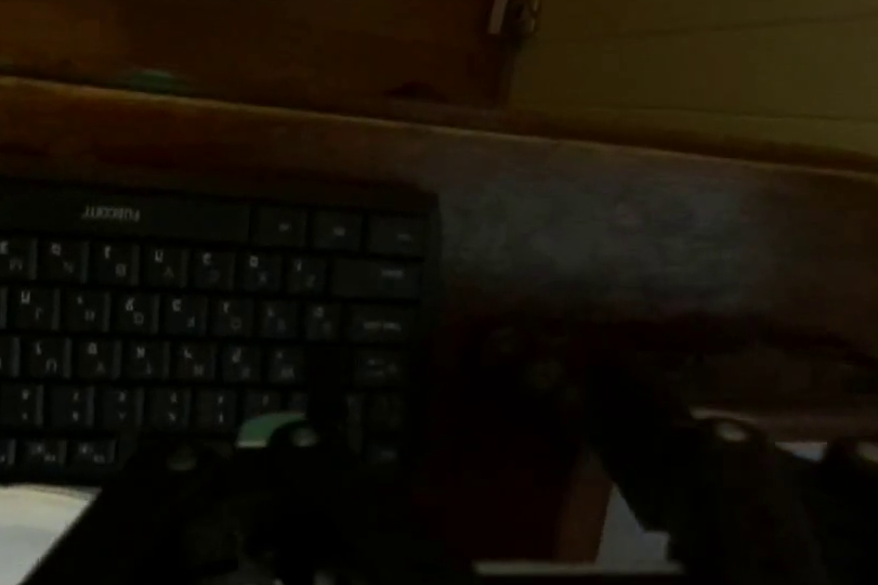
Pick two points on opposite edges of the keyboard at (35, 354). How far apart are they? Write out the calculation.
Real size ≈ 12.8 cm
Edges: (35, 161), (35, 480)
Size in the image = 480 - 161 = 319 px
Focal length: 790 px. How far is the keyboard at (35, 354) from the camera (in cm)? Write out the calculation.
Distance = focal length × real size / size in the image = 790 × 12.8 / 319 = 31.7 cm
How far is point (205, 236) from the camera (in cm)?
32.3
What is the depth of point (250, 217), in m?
0.328
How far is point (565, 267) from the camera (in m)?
0.383
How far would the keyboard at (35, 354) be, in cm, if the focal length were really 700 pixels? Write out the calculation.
Distance = focal length × real size / size in the image = 700 × 12.8 / 319 = 28.1 cm
